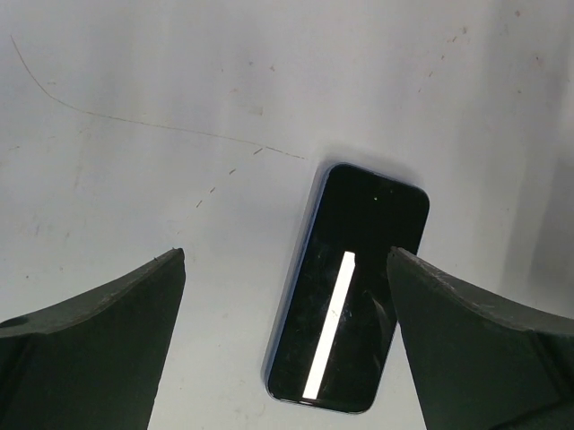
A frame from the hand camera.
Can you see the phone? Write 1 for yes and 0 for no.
1
